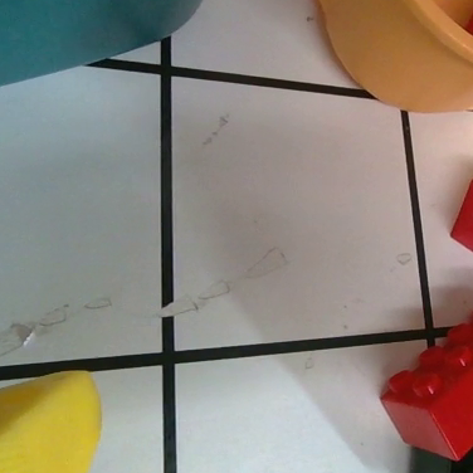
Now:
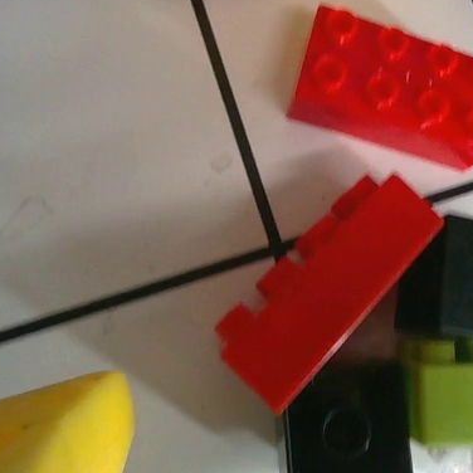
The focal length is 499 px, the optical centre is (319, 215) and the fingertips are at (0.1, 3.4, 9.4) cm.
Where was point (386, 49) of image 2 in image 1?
out of view
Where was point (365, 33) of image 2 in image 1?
out of view
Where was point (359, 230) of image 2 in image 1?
out of view
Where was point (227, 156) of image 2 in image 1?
[408, 253]
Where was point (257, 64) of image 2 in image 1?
[436, 191]
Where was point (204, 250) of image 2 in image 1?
[383, 321]
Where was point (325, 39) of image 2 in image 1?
out of view
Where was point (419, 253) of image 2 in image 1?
out of view
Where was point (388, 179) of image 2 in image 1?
out of view
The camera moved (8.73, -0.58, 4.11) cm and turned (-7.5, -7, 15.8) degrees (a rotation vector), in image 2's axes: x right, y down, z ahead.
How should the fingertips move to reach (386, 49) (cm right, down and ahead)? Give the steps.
Same point in image 1: out of view, so can't triangulate
Depth by eye ≈ 14.5 cm
Right of the camera = (x - centre x) * depth / focal length = (386 - 319) * 14.5 / 499 = 1.9 cm
Down from the camera = (y - centre y) * depth / focal length = (49 - 215) * 14.5 / 499 = -4.8 cm
Offset = (right, down, depth) - fingertips = (1.9, -4.8, 14.5) - (0.1, 3.4, 9.4) = (1.8, -8.2, 5.1) cm
Between the fingers? no
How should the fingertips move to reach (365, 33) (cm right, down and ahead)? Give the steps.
Same point in image 1: out of view, so can't triangulate
Depth by eye ≈ 14.7 cm
Right of the camera = (x - centre x) * depth / focal length = (365 - 319) * 14.7 / 499 = 1.4 cm
Down from the camera = (y - centre y) * depth / focal length = (33 - 215) * 14.7 / 499 = -5.4 cm
Offset = (right, down, depth) - fingertips = (1.4, -5.4, 14.7) - (0.1, 3.4, 9.4) = (1.3, -8.8, 5.3) cm
Between the fingers? no
